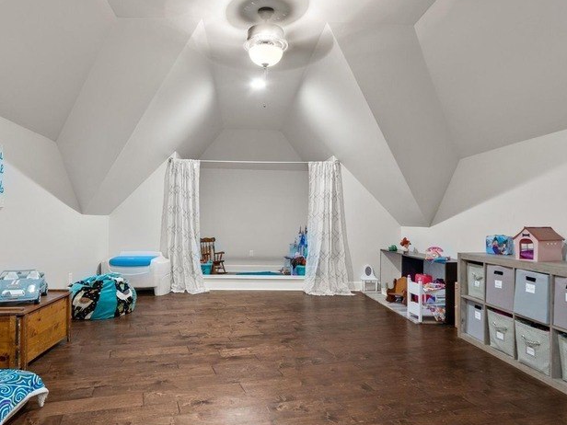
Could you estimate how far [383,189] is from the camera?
214 inches

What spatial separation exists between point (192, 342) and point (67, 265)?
1.95 m

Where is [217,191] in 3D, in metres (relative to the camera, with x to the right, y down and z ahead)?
(-1.44, -0.43, 8.10)

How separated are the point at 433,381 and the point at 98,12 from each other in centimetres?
369

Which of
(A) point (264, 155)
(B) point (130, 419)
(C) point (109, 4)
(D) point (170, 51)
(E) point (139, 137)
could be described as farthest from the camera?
(A) point (264, 155)

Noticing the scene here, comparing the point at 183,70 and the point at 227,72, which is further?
the point at 227,72

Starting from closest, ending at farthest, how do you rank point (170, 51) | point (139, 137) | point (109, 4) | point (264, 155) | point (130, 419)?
point (130, 419) → point (109, 4) → point (170, 51) → point (139, 137) → point (264, 155)

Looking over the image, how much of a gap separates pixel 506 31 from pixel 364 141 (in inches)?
79.4

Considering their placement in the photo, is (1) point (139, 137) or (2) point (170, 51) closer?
(2) point (170, 51)

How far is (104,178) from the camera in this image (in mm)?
4434

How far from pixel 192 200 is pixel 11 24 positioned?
3456 mm

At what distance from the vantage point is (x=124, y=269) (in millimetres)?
5066

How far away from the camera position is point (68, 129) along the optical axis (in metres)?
3.92

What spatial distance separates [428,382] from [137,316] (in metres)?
2.96

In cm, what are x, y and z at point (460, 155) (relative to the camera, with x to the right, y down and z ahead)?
(193, -63, 447)

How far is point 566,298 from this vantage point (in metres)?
2.62

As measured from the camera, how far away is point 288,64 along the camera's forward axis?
463 centimetres

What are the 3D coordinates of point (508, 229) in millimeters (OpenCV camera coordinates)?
(2066, 160, 3784)

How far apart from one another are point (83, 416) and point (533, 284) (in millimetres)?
3028

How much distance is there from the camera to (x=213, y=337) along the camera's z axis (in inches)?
137

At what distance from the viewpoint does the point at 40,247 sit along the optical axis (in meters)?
3.64

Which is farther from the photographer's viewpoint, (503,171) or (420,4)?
(503,171)

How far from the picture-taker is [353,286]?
19.2 feet
